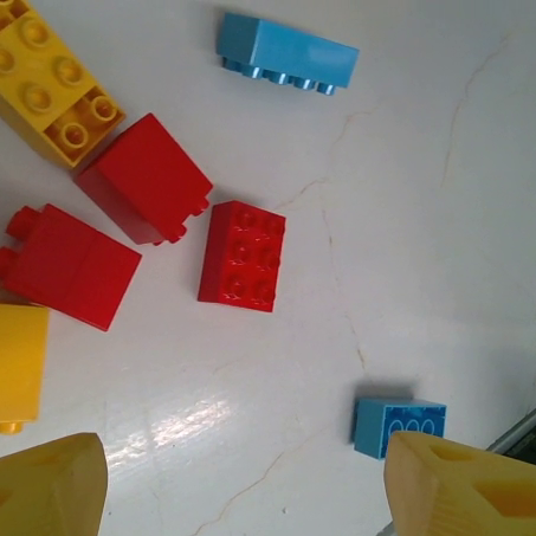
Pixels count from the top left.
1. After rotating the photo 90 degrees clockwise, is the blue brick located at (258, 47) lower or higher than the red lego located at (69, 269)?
Lower
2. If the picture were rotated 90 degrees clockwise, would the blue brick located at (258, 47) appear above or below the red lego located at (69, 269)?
Below
